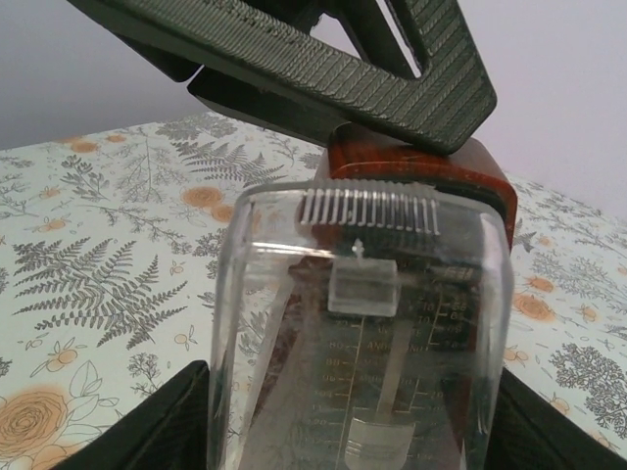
[request] Let me know the depth of pixel [308, 150]. Answer in centimeters. Answer in a sentence.
[reply] The distance between the lens and pixel [308, 150] is 56.0 centimetres.
[request] Depth-wise, which is further back, pixel [238, 263] or pixel [612, 68]? Answer in a sentence.
[reply] Between pixel [238, 263] and pixel [612, 68], the one lying at greater depth is pixel [612, 68].
[request] Is the gap between the camera and pixel [340, 358] smaller than 3.2 centimetres? Return a boolean.
[reply] False
[request] Tell me the distance from the camera to pixel [510, 37]. Answer in centimeters. Answer in a sentence.
[reply] Seen from the camera, pixel [510, 37] lies at a depth of 51.5 centimetres.
[request] Pixel [301, 303] to pixel [612, 68], how far? Answer in centimeters. Answer in a sentence.
[reply] The vector from pixel [301, 303] to pixel [612, 68] has a length of 54.9 centimetres.
[request] depth from camera for pixel [84, 213]
Answer in centimeters. Answer in a sentence.
[reply] Seen from the camera, pixel [84, 213] lies at a depth of 39.4 centimetres.
[request] What is the depth value of pixel [301, 303]? Answer in centimeters. Answer in a sentence.
[reply] From the lens, pixel [301, 303] is about 6.7 centimetres away.
[request] Tell me how far it is between pixel [84, 213] and pixel [238, 263]. Answer in centimeters. Answer in a sentence.
[reply] Measured point to point, pixel [84, 213] and pixel [238, 263] are 38.2 centimetres apart.
